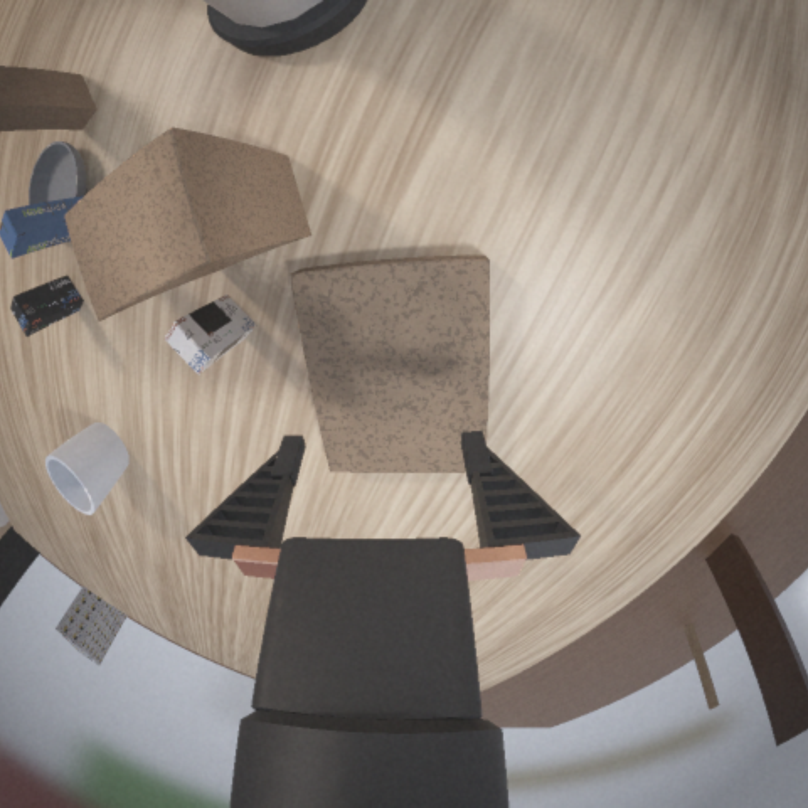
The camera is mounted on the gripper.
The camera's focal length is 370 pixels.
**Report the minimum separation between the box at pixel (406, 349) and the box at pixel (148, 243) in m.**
0.016

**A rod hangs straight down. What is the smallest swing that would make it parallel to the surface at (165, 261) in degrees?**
90

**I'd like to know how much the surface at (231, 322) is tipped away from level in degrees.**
90

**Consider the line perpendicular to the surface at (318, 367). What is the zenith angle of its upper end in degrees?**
0

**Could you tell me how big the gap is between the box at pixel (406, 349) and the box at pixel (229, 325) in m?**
0.035

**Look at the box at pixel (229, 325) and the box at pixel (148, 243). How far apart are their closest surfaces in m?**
0.016

